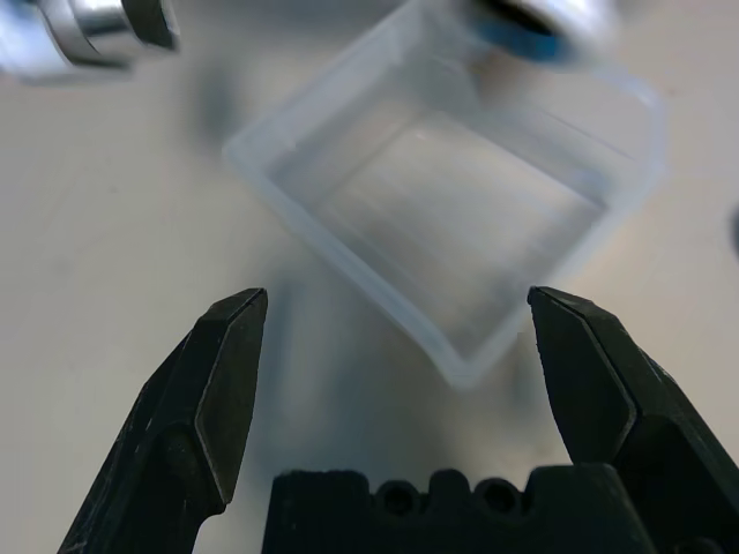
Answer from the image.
### Measure the point at column 561, row 88 to the point at column 543, row 227, straight line.
A: 35 mm
B: 154 mm
C: 321 mm
D: 73 mm
D

### I want the one farther from the camera, the point at column 561, row 88 or the point at column 363, row 361.
A: the point at column 561, row 88
B: the point at column 363, row 361
A

### More than 100 mm between the camera and the point at column 599, row 230?
A: No
B: Yes
B

